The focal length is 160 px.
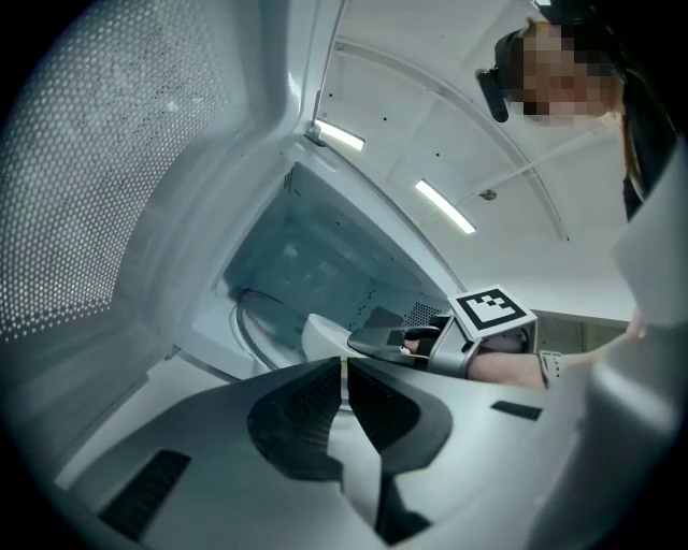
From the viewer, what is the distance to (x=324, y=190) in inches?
5.81

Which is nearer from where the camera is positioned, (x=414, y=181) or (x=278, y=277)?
(x=278, y=277)

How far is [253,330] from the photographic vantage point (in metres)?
0.166

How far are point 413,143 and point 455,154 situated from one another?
734 millimetres

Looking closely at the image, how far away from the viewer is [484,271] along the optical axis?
106.49 inches

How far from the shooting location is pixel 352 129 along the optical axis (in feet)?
8.236

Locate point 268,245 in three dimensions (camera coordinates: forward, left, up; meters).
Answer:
(0.335, 0.160, 0.069)

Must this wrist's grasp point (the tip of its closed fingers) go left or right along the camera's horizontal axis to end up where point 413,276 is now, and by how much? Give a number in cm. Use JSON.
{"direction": "right", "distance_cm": 9.8}

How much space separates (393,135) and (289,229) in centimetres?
322.7

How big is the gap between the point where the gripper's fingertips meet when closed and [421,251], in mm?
139

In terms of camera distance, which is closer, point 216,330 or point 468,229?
point 216,330

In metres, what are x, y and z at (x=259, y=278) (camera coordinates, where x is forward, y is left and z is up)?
(0.340, 0.183, -0.005)

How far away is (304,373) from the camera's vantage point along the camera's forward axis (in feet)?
0.261

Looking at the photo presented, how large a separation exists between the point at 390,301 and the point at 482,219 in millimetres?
3610

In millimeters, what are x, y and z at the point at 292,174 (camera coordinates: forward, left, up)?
(140, 47, 101)

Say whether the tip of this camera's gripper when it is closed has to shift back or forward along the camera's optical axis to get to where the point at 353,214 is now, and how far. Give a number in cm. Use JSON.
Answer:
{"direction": "forward", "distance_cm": 4.7}

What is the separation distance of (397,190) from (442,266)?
13.306 feet

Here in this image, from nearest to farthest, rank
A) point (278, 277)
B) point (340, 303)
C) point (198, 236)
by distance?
1. point (198, 236)
2. point (278, 277)
3. point (340, 303)

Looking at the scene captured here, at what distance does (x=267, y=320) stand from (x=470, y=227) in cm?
296.6

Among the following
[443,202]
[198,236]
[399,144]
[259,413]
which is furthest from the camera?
[399,144]

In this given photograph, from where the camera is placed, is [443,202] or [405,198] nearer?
[443,202]

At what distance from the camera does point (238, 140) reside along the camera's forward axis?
0.062 m

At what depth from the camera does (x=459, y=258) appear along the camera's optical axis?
3.307 metres

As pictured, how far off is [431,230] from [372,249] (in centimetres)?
414.5

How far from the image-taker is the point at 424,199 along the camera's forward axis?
3192mm

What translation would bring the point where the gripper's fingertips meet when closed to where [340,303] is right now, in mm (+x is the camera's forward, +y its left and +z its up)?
(307, 10, -17)

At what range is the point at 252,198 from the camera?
10.9 cm
